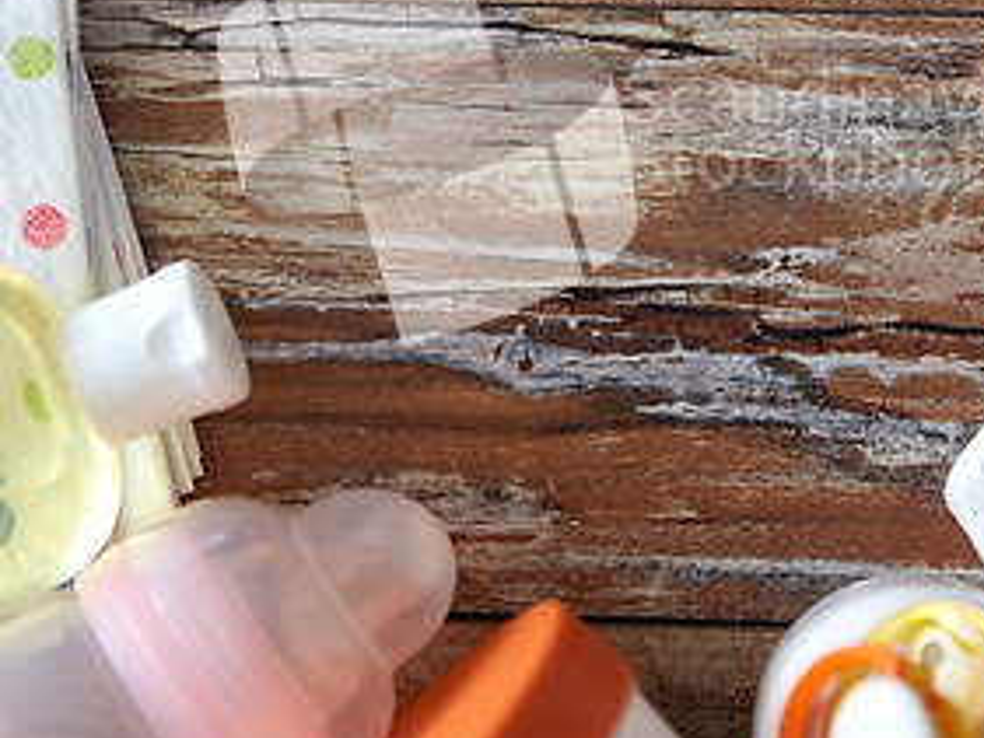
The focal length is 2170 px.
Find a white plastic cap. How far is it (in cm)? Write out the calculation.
Position in the image: (152, 355)
Endpoints: (71, 386), (229, 323)
Size in pixels = sqrt((229 - 71)^2 + (386 - 323)^2) = 170 px
Real size ≈ 2.9 cm
Depth = focal length * real size / size in pixels = 2170 * 2.9 / 170 = 37.0 cm
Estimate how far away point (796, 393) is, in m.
0.429
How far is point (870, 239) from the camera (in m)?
0.432
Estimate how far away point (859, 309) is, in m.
0.431
